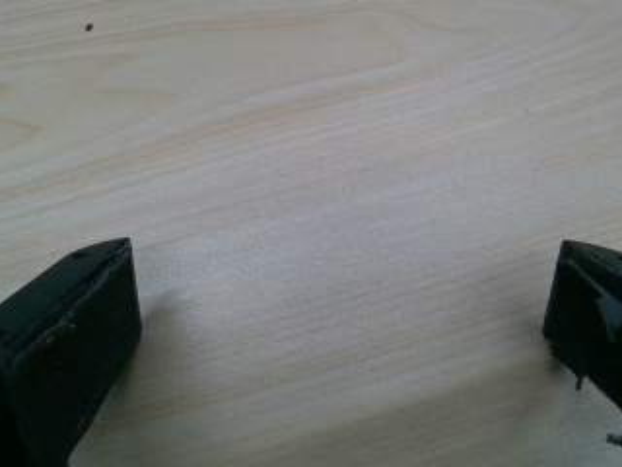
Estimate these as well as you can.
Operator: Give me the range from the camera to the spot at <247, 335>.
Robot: 10.1cm
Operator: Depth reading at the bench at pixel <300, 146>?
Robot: 12.5cm
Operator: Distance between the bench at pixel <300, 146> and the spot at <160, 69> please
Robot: 5.7cm
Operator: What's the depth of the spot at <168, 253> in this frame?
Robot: 11.0cm
